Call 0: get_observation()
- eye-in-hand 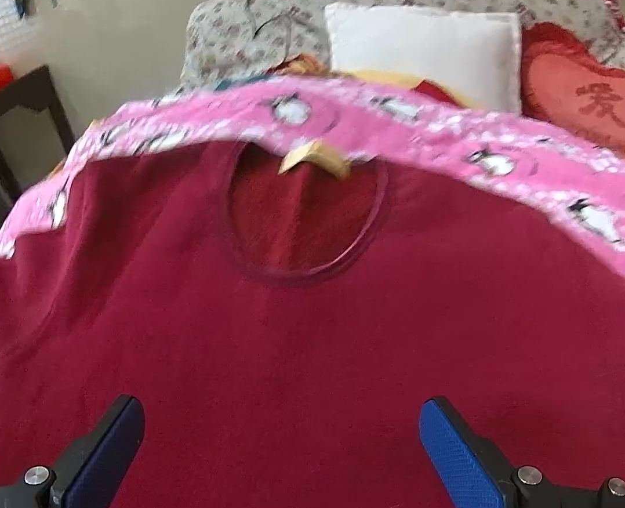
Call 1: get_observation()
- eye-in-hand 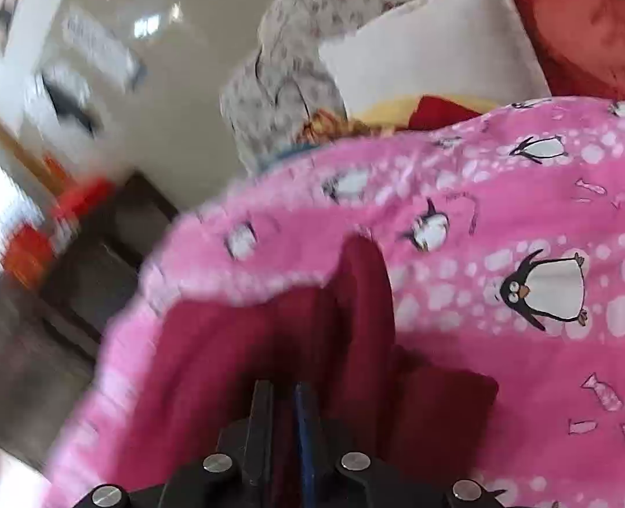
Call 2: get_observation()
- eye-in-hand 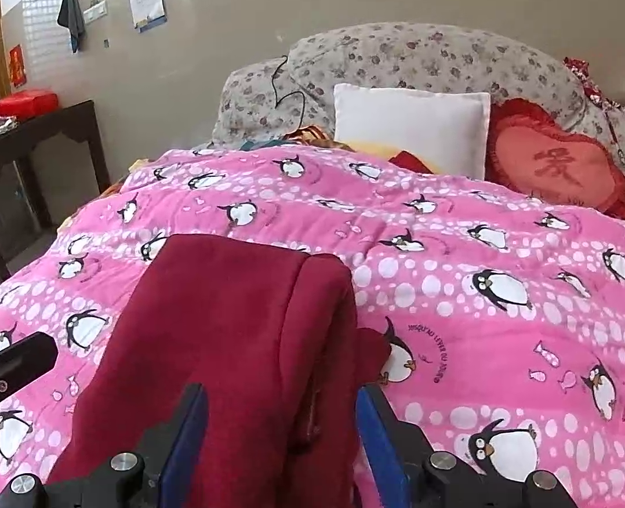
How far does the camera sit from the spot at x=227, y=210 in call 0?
Roughly 21.2 cm
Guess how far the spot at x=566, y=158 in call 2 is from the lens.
Roughly 70.0 cm
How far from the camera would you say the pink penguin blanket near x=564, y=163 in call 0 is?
Roughly 28.2 cm
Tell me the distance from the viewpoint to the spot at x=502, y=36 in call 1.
Roughly 44.0 cm
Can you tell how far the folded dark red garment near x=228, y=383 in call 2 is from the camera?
Roughly 18.4 cm
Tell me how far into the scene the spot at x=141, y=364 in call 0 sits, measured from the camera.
Roughly 15.9 cm
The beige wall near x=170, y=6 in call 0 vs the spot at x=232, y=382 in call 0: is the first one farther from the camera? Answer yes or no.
Yes
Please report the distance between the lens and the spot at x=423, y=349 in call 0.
Roughly 14.9 cm
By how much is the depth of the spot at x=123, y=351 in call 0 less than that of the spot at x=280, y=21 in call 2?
92.8 cm
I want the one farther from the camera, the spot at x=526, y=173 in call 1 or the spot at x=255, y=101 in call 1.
The spot at x=255, y=101 in call 1
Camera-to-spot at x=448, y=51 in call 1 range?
Roughly 48.7 cm
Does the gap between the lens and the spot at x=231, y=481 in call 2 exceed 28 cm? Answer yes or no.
No
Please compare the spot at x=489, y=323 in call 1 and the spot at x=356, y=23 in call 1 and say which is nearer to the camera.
The spot at x=489, y=323 in call 1
